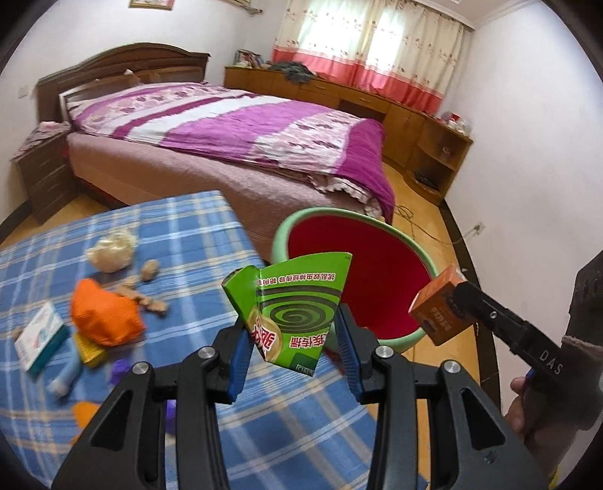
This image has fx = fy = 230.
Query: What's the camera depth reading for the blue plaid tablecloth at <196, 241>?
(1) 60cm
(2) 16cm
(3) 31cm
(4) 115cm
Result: 3
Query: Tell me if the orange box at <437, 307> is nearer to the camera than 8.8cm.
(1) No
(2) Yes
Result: 1
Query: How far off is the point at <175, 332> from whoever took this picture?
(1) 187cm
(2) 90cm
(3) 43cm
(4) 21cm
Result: 4
